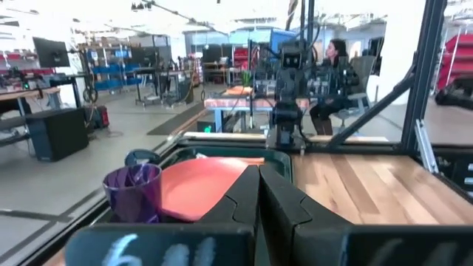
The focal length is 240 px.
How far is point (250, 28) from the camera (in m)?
5.320
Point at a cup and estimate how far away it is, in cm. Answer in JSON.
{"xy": [140, 176], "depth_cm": 42.3}
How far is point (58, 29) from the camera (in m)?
4.481
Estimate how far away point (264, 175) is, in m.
0.093
